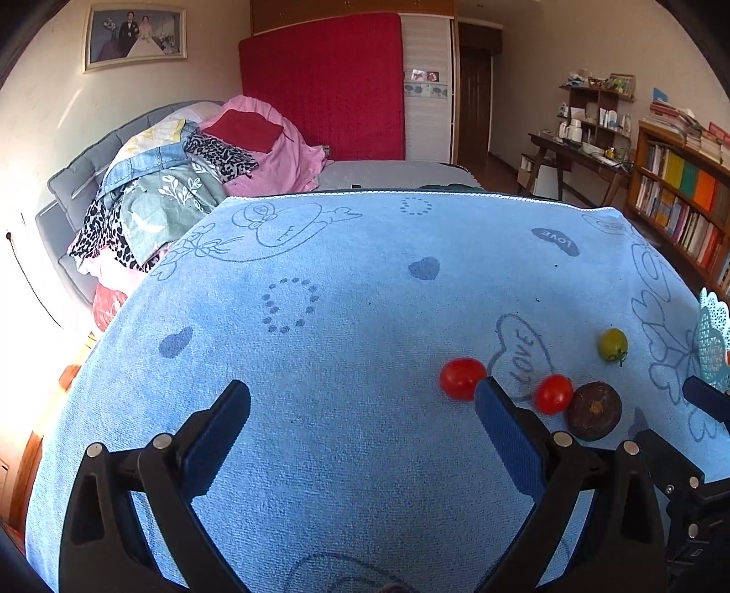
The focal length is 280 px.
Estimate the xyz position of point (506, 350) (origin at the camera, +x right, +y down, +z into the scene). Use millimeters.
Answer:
(108, 36, 188)

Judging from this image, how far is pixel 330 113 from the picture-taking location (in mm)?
2411

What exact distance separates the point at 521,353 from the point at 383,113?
2.924m

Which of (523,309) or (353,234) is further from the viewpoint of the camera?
(353,234)

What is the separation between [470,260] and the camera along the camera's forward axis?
27.4cm

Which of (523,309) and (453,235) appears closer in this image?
(523,309)

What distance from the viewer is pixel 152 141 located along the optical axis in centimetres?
79.8

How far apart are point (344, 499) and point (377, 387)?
0.074 m

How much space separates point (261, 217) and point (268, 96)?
9.933 feet

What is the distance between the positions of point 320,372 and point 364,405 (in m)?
0.038

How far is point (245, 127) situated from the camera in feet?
4.391

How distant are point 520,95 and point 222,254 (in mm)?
4418

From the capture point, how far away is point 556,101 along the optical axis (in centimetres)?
189.0

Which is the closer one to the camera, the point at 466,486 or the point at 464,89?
the point at 466,486

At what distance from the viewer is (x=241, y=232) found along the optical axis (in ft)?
1.091

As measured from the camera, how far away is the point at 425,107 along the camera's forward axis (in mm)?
2542

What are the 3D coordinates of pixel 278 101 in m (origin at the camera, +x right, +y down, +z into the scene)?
(-0.904, -2.151, 2.378)

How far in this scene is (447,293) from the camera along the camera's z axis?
238 mm

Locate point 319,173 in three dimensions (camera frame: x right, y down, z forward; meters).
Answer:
(-0.292, -0.876, 1.768)

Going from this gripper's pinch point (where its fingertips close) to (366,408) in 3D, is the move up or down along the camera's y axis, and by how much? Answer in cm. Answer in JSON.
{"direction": "down", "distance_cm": 2.9}

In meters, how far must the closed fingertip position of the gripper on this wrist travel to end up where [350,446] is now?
0.047

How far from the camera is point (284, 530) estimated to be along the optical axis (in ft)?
0.334

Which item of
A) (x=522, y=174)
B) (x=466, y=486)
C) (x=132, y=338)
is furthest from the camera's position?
(x=522, y=174)

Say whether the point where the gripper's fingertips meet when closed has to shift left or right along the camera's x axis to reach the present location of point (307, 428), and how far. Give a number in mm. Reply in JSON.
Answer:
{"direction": "left", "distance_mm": 32}

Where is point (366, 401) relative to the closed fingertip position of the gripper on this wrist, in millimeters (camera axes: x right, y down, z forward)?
(3, 26, 32)

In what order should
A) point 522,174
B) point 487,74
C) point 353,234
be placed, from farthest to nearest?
point 487,74 > point 522,174 > point 353,234

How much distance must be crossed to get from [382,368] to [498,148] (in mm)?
5109
